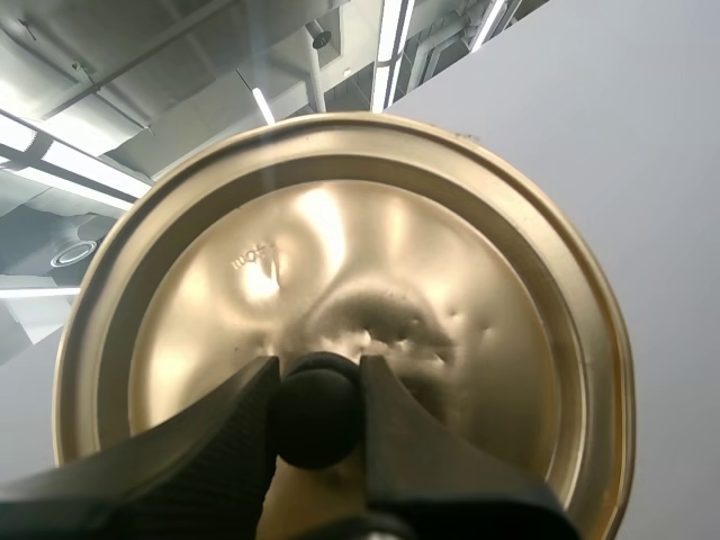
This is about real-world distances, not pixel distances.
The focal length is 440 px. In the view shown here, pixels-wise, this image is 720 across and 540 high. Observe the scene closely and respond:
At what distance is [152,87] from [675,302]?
1.759m

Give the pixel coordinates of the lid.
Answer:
[339, 249]

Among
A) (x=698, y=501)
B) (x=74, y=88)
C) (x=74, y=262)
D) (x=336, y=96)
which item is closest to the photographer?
(x=698, y=501)

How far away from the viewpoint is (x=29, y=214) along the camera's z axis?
1.805 metres

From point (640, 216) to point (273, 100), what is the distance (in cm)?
189.6

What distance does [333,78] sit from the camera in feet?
7.111

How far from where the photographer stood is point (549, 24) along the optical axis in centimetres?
50.3

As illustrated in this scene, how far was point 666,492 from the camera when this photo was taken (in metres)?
0.394

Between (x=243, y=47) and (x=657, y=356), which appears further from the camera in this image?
(x=243, y=47)

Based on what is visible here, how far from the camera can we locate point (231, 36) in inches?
61.13

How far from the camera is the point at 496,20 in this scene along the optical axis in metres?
1.883

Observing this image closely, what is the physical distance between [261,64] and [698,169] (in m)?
1.710

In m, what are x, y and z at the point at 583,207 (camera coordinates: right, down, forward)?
(0.218, -0.062, 0.441)

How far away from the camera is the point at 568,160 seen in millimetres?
455

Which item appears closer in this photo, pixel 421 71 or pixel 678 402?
pixel 678 402

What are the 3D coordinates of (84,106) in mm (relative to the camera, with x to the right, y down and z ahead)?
(-1011, -580, 1545)

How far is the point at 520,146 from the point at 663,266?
0.602 ft

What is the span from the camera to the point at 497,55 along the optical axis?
497 mm
